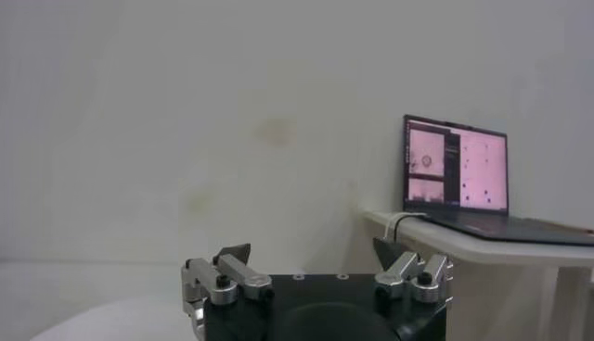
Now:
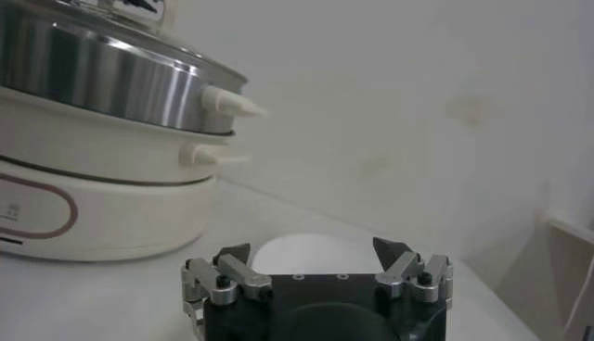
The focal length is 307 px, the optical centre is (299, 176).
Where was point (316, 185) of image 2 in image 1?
[141, 236]
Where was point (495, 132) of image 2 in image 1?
[301, 147]
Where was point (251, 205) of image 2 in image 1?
[51, 283]
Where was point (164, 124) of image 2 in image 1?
out of view
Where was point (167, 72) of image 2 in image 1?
out of view
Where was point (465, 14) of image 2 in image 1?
[249, 47]
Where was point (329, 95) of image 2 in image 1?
[133, 140]
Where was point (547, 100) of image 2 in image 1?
[334, 113]
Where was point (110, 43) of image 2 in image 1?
out of view
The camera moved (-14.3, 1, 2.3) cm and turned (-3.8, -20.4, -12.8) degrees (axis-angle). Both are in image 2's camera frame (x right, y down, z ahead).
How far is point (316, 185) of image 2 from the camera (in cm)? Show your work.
In image 1: (141, 236)
Lens distortion: small
Without the rotation = (141, 236) rotated by (3.8, 20.4, 12.8) degrees = (256, 189)
Shift in x = 256 - 316 = -60 px
Pixels from centre = 256 - 299 = -43 px
Depth = (focal length × move right - pixels from centre × move ahead) / shift = (307 × (-14.3) - (-43) × 2.3) / (-60) = (-4390.1 - (-98.9)) / (-60) = -4291.2 / (-60) = 71.5 cm
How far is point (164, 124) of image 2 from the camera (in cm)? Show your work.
In image 1: out of view, so can't triangulate
Depth ≈ 28.3 cm
